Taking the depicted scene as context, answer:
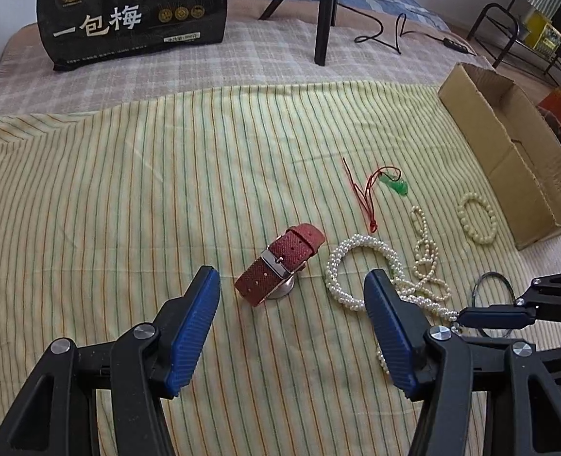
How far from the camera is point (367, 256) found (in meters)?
0.23

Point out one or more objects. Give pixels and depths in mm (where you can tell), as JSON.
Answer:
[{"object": "yellow striped cloth", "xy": [94, 192], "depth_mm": 203}, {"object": "yellow bead bracelet", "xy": [478, 217]}, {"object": "twisted pearl necklace", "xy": [361, 275]}, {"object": "red-strap watch", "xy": [281, 265], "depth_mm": 159}, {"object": "open cardboard box", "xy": [512, 148], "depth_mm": 245}]

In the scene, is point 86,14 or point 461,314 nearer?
point 461,314

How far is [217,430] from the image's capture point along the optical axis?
15.5 centimetres

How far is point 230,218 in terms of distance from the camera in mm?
219

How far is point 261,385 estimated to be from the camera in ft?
0.57

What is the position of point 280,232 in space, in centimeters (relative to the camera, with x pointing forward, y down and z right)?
(22.2, 0.3, 0.0)

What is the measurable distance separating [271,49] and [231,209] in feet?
0.79

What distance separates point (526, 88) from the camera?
132.5 centimetres

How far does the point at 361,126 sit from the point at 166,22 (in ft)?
0.84

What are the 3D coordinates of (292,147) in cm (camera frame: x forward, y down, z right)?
(26.0, -7.1, 1.1)

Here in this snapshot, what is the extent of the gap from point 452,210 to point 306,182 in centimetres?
15.3

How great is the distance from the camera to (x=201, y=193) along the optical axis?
0.733 ft

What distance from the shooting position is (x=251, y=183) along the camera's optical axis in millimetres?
237

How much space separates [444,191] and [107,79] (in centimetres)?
38.3

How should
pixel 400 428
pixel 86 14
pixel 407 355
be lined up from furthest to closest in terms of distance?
pixel 86 14
pixel 400 428
pixel 407 355

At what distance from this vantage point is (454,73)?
307mm

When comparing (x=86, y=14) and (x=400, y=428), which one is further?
(x=86, y=14)
